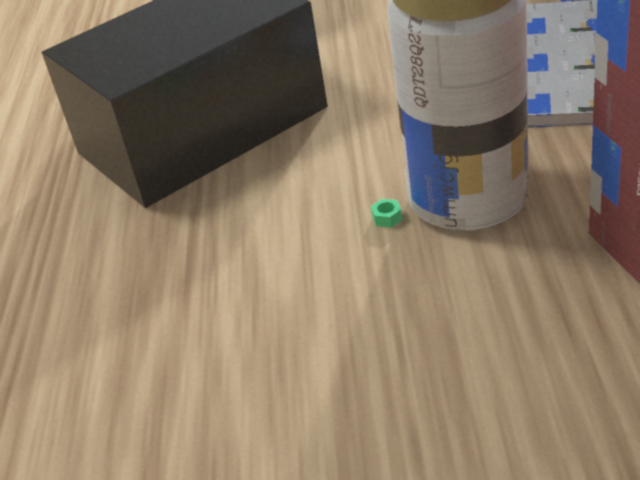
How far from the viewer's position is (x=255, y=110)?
65.2 cm

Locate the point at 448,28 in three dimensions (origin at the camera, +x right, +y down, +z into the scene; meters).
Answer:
(0.062, -0.103, 0.485)

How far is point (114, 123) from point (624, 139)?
0.292m

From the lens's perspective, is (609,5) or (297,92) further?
(297,92)

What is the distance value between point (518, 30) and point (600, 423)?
0.640ft

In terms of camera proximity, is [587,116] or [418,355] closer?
[418,355]

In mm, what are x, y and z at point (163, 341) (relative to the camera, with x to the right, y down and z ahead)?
(-84, 55, 537)

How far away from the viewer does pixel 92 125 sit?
0.632 meters

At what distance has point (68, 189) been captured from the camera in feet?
2.167

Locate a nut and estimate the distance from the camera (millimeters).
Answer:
(386, 213), 579 millimeters

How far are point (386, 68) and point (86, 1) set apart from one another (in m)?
0.314

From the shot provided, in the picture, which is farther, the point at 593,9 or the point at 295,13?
the point at 593,9

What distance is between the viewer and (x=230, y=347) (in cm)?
52.6

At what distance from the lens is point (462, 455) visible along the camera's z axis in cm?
45.2

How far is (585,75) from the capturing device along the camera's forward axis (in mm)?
659

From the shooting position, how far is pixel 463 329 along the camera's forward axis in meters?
0.512

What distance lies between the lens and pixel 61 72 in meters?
0.628

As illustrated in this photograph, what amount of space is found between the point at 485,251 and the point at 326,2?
33.9 centimetres
